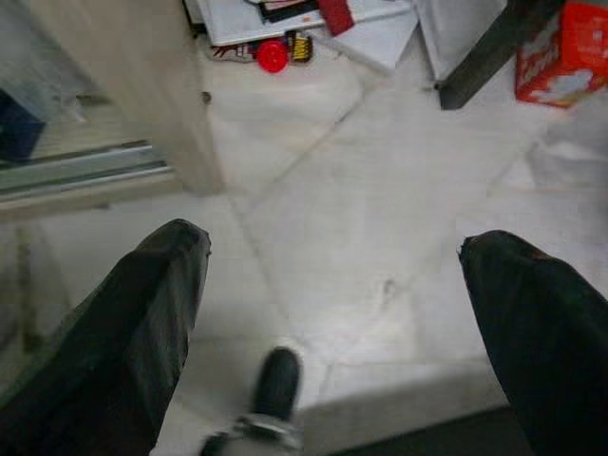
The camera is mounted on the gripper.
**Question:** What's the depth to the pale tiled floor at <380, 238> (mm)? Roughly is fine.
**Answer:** ~690 mm

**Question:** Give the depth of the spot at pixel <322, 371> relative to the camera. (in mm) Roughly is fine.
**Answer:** ~645 mm

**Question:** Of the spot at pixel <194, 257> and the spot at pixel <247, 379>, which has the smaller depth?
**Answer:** The spot at pixel <194, 257>

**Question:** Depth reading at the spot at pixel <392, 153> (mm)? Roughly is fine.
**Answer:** ~714 mm

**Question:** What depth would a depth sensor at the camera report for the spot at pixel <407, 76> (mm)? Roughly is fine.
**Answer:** ~734 mm

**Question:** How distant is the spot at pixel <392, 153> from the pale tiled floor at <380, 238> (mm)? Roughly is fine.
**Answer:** ~160 mm

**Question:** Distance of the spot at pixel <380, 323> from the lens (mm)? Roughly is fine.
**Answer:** ~666 mm

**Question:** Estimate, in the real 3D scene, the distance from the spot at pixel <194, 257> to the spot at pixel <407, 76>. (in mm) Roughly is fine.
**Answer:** ~738 mm

